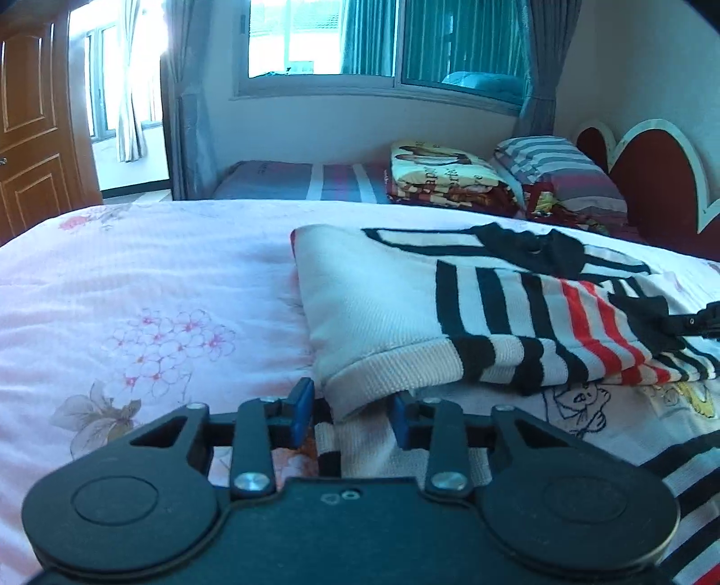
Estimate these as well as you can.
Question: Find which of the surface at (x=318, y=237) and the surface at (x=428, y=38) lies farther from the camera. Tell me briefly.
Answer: The surface at (x=428, y=38) is the more distant one.

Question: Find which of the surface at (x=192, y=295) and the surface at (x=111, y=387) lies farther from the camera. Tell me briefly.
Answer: The surface at (x=192, y=295) is the more distant one.

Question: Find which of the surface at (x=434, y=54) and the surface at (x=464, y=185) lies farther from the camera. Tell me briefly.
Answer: The surface at (x=434, y=54) is the more distant one.

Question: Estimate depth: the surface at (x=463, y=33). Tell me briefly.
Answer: Somewhere near 137 cm.

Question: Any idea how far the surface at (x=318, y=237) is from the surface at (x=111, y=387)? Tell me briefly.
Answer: Straight line: 19 cm.

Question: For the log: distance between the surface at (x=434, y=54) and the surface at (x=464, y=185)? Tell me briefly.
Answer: Roughly 106 cm.

